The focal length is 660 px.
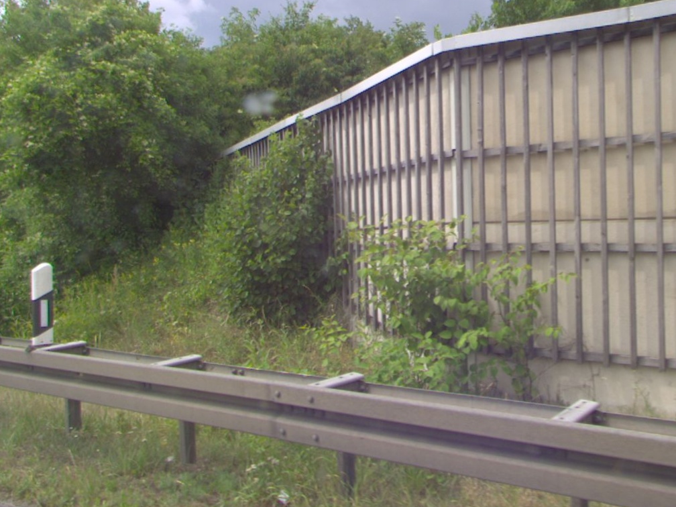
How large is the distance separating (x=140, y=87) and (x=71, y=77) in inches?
42.0

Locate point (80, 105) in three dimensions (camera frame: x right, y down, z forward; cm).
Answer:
(-416, -234, 1135)

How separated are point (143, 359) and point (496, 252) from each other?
533 centimetres

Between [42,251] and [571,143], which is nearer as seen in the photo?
[571,143]

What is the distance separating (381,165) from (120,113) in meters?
6.46

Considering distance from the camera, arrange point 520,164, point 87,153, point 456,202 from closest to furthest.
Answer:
point 520,164 → point 456,202 → point 87,153

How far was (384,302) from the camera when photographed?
6387mm

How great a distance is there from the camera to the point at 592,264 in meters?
4.78

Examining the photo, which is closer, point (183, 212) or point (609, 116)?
point (609, 116)

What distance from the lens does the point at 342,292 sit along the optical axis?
7793 millimetres

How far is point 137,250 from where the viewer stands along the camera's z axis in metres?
12.9

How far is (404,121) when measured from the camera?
633 centimetres

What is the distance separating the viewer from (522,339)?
477 centimetres

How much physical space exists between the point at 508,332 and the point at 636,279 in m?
1.06

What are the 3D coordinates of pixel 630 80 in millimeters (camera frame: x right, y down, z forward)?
(2120, -1202, 4527)

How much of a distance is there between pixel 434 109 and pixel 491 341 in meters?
2.06

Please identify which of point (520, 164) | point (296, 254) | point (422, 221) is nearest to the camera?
point (520, 164)

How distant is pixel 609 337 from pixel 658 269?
1.97 ft

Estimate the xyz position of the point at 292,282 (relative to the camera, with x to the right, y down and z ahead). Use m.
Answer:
(-0.51, 0.32, 7.79)

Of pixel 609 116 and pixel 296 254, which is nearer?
pixel 609 116

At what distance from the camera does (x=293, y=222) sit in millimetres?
8054

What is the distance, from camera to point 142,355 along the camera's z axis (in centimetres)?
878

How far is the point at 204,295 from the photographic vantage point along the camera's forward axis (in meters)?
9.84
